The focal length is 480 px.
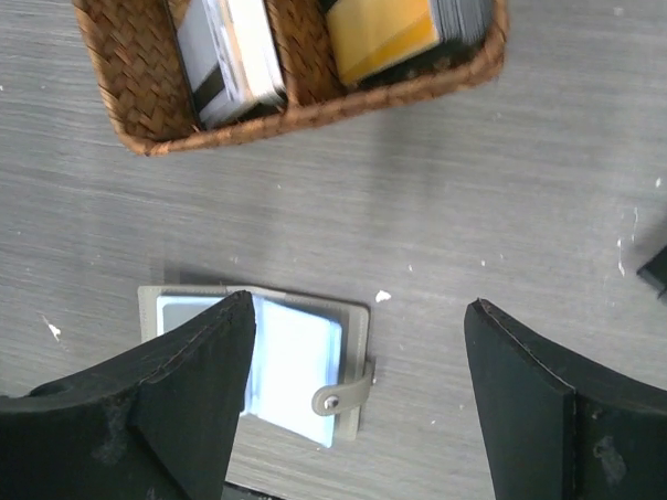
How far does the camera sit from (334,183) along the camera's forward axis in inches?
11.88

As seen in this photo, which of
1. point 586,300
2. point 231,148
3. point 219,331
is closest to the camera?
point 219,331

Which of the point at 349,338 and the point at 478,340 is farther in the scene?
the point at 349,338

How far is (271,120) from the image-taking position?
218 millimetres

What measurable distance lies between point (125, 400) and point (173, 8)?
0.884 ft

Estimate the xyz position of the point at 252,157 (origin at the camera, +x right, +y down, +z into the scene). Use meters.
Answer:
(-0.052, -0.060, 0.313)

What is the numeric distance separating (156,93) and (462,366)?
0.807 ft

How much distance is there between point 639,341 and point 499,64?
7.51 inches

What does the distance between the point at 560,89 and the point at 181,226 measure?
257mm

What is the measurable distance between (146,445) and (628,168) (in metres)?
0.27

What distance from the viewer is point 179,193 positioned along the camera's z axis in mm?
336

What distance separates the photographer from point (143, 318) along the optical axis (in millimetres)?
369

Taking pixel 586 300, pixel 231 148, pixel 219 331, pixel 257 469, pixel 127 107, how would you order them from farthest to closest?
1. pixel 257 469
2. pixel 231 148
3. pixel 586 300
4. pixel 127 107
5. pixel 219 331

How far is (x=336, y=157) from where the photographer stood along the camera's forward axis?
0.972 feet

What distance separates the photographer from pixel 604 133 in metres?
0.25

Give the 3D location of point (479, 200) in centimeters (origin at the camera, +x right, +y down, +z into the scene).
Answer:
(8.7, -2.9, 27.7)

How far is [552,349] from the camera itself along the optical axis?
0.10 m

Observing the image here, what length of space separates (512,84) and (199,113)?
176 millimetres

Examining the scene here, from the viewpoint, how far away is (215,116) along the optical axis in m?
0.26

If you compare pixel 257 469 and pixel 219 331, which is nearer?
pixel 219 331

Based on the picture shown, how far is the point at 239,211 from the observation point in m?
0.33

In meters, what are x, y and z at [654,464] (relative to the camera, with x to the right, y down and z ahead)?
(0.037, 0.025, 0.052)

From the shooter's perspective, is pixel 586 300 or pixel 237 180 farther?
pixel 237 180
